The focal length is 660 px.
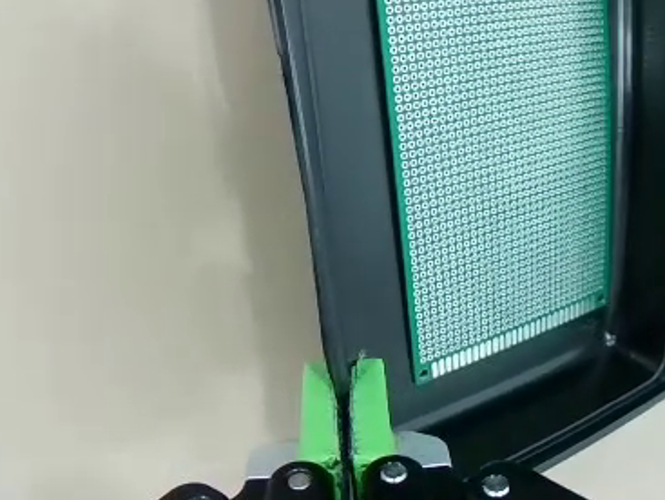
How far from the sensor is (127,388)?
0.189 meters

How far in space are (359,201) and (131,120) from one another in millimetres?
62

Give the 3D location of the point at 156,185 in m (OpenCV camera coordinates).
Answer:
(-0.047, -0.017, 0.169)

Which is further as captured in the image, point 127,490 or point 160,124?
point 127,490

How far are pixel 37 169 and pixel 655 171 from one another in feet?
0.584

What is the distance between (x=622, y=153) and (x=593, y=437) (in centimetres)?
9.0

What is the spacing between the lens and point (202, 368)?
0.631 ft

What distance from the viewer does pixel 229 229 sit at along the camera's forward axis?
0.179 meters

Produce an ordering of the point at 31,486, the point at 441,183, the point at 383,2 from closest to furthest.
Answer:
the point at 383,2
the point at 441,183
the point at 31,486

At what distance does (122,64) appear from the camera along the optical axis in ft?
0.510

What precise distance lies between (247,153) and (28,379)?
0.311 ft

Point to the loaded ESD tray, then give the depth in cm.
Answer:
[301,91], 11.8 cm

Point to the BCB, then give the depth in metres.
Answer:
[501,165], 0.172 metres

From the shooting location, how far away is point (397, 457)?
11.3 centimetres

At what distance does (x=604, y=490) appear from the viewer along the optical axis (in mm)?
265

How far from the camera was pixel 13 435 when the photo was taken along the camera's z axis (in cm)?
18.5

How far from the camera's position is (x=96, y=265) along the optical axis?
17.3 cm

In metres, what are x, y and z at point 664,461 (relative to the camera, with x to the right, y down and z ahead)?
(0.154, 0.102, 0.271)
